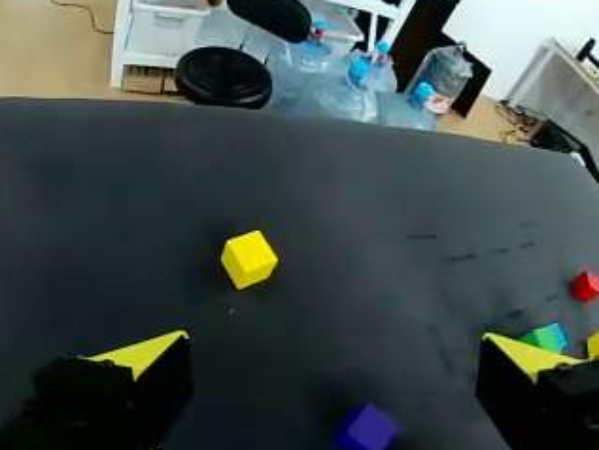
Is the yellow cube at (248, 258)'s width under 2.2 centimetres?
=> no
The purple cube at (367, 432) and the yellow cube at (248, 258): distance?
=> 15.3 centimetres
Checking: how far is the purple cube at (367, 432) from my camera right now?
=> 23.3 centimetres
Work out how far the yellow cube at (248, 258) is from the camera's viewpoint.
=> 29.1 centimetres
